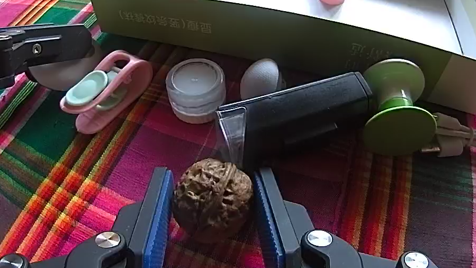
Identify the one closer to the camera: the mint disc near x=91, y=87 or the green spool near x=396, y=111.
green spool
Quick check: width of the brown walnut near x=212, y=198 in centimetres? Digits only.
3
